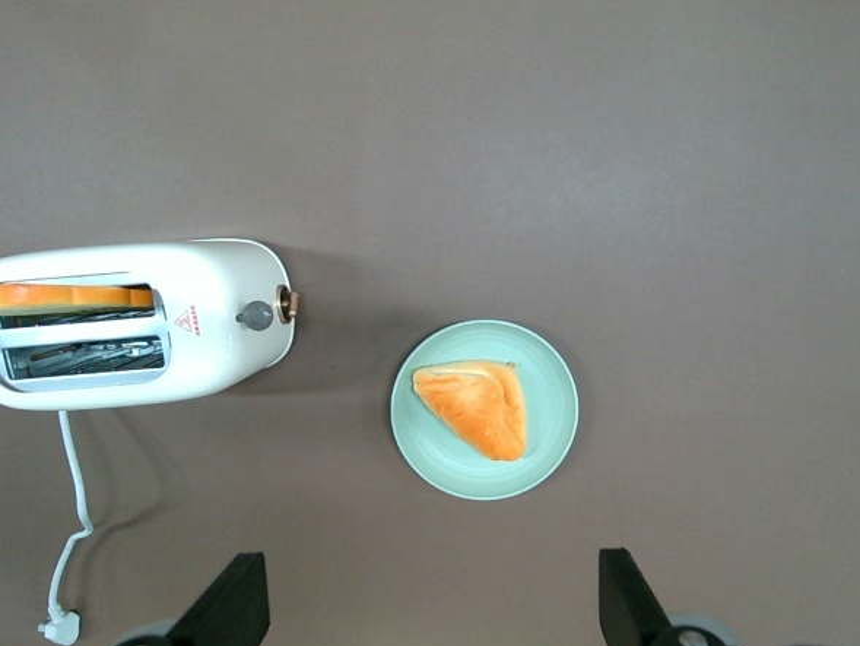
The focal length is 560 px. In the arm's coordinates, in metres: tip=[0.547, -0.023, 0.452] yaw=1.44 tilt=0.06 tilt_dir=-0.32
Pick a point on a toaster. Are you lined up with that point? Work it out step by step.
Toaster: at (215, 325)
Where the gripper would land: (470, 323)
Error right in the picture ≈ -0.198 m
Error up in the picture ≈ 0.024 m
Picture right, in the arm's axes = (cos(yaw), sin(yaw)) = (cos(1.44), sin(1.44)) = (0.130, 0.991)
Picture up, in the arm's axes = (-sin(yaw), cos(yaw)) = (-0.991, 0.130)
Move = error right * picture right + error up * picture up = -0.198 * (0.130, 0.991) + 0.024 * (-0.991, 0.130) = (-0.050, -0.193) m
Target = tip + move = (0.547, -0.023) + (-0.050, -0.193) = (0.497, -0.216) m
Length of the move = sqrt((-0.050)^2 + (-0.193)^2) = 0.199 m
Lined up (within 0.02 m)? 0.199 >= 0.02, so no
